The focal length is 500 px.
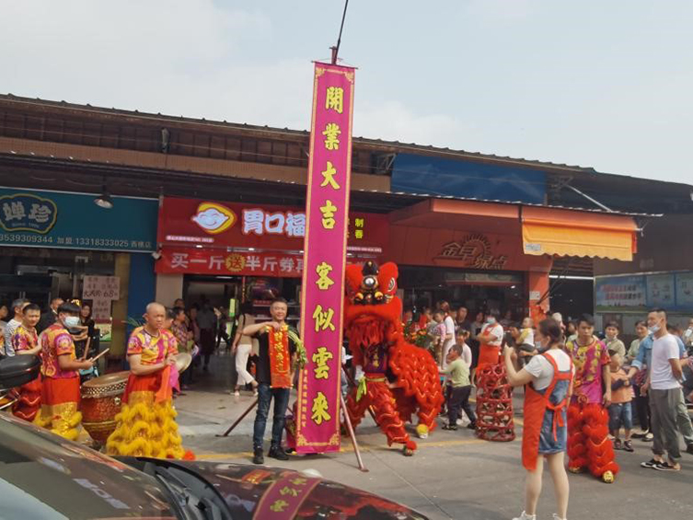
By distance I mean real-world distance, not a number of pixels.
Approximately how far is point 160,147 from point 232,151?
138 centimetres

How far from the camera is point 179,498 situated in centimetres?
178

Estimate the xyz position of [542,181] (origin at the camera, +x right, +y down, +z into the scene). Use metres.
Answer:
(4.58, -1.83, 11.59)

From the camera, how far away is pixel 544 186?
1162cm

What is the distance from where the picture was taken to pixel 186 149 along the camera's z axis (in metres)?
9.99

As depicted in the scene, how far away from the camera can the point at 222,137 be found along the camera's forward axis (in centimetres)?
1017

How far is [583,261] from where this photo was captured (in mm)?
14884

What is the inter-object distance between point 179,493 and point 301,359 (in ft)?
11.7

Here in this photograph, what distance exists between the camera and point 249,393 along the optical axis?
9.36 meters

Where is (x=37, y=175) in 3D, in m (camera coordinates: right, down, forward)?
(-5.57, -1.53, 8.94)

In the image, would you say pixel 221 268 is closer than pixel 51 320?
No

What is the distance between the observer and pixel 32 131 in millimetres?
9232

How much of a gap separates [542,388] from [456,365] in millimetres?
3389

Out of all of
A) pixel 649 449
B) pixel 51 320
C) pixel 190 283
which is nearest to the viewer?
pixel 649 449

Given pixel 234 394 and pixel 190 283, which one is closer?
pixel 234 394

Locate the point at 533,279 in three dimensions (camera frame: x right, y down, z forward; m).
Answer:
(4.68, 0.48, 12.42)

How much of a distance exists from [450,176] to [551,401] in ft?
25.0

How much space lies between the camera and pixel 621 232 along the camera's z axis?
967 cm

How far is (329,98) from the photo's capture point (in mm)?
5785

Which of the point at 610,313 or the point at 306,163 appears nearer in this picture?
the point at 306,163

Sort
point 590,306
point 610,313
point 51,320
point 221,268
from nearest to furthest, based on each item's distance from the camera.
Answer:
point 51,320 → point 221,268 → point 610,313 → point 590,306

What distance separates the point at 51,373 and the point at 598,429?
5732 mm

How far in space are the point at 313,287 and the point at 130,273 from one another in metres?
5.86
